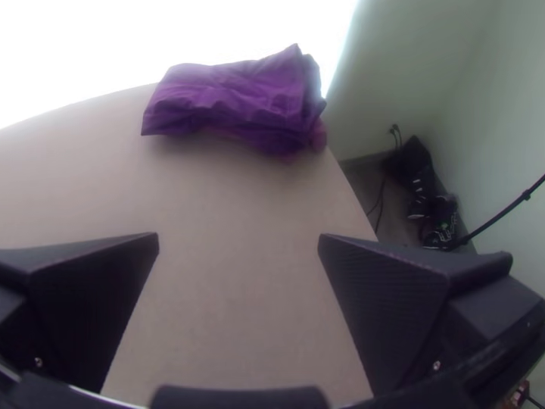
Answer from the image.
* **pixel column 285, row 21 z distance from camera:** 24.0 in.
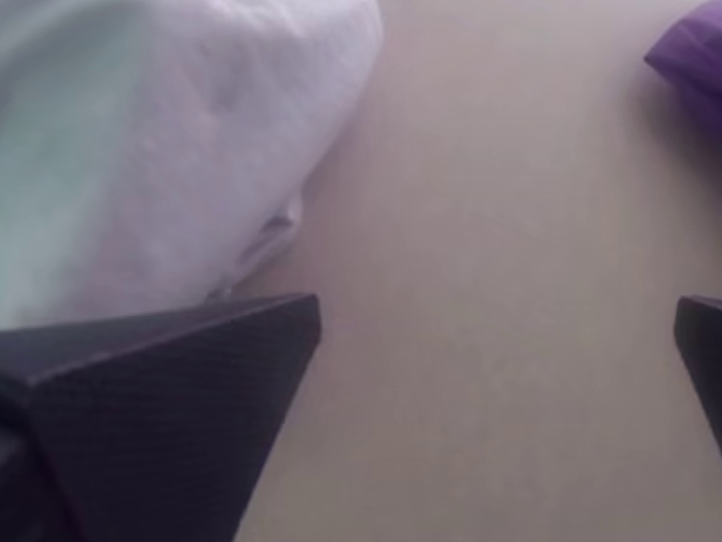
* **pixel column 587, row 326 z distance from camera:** 11.5 in.
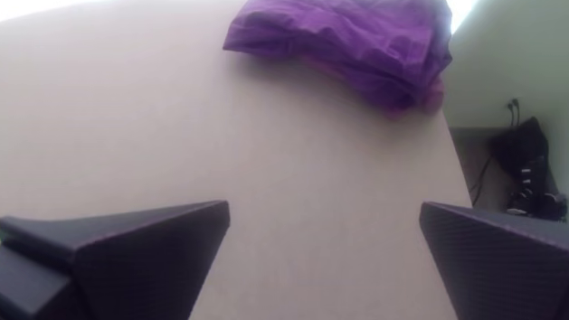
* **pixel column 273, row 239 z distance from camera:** 12.2 in.
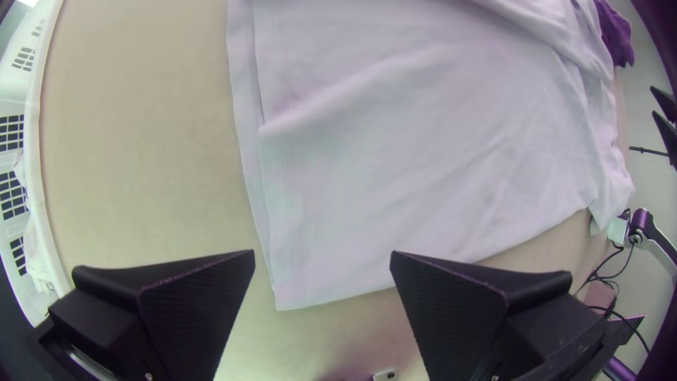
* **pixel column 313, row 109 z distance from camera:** 5.5 in.
